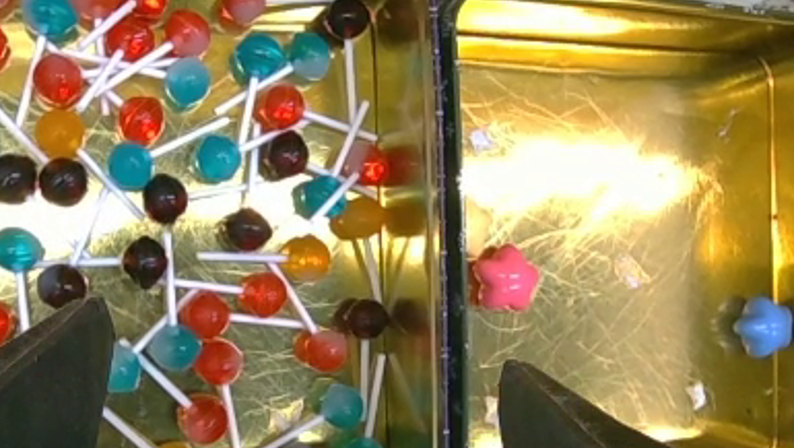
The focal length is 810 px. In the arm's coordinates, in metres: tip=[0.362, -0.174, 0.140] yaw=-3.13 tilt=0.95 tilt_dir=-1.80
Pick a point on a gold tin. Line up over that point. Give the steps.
Gold tin: at (673, 153)
Spot straight below the gripper: (202, 352)
Gap right in the image ≈ 0.187 m
Gap up in the image ≈ 0.075 m
Image right, in the arm's axes = (cos(yaw), sin(yaw)) = (cos(-3.13), sin(-3.13)) = (-1.000, -0.012)
Image up, in the arm's axes = (-sin(yaw), cos(yaw)) = (0.012, -1.000)
Move = gap right × image right + gap up × image up = 0.187 × (-1.000, -0.012) + 0.075 × (0.012, -1.000) = (-0.186, -0.077) m
Target = tip + move = (0.362, -0.174) + (-0.186, -0.077) = (0.176, -0.251) m
Distance to move = √((-0.186)² + (-0.077)²) = 0.201 m
Lined up already (within 0.02 m)? 0.201 ≥ 0.02, so no
